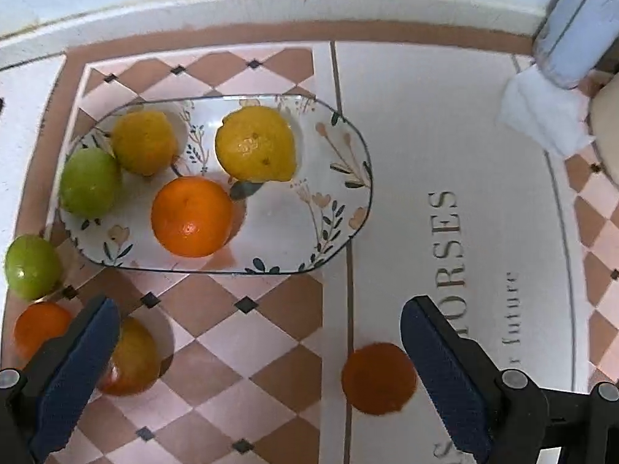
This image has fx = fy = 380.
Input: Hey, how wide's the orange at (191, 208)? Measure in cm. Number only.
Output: 6.2
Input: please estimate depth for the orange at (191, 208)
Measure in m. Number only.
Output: 0.272
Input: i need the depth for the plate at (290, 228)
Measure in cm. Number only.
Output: 31.1
